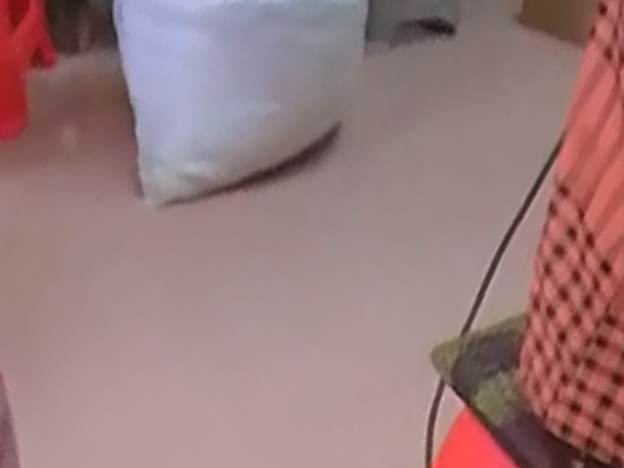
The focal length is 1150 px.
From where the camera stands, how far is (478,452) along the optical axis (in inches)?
35.24

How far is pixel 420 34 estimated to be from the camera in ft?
7.854

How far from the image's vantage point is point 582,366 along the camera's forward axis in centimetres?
71.3

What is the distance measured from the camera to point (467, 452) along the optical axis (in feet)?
2.969

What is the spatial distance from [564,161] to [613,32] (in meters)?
0.086

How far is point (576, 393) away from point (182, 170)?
51.28 inches

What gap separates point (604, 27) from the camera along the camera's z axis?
2.252 ft

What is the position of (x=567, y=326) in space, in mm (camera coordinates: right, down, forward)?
(165, 59, 737)

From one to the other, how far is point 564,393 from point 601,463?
4.8 cm

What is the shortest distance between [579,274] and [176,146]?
4.216ft

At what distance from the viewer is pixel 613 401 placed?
2.290 ft

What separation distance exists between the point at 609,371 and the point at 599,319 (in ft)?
0.108

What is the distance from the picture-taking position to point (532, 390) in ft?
2.548

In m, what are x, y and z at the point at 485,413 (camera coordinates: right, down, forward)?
(0.127, 0.131, 0.843)

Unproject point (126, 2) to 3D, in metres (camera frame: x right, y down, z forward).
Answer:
(-0.311, -0.388, 1.914)

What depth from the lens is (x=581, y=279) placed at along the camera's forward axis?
72.3 centimetres

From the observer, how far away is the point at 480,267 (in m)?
2.085

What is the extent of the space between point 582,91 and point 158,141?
1.299 metres
